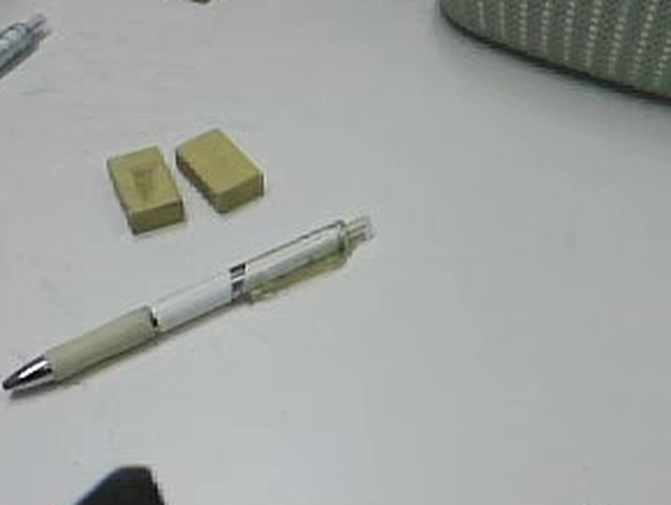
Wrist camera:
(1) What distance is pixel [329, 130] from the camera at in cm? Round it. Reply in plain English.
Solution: Pixel [329, 130] sits about 49 centimeters away.
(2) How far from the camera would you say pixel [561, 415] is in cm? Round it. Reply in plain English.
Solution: Pixel [561, 415] sits about 39 centimeters away.
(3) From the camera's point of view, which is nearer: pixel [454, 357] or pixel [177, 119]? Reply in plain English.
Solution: pixel [454, 357]
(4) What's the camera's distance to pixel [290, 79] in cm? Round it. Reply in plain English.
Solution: Close to 51 centimeters.
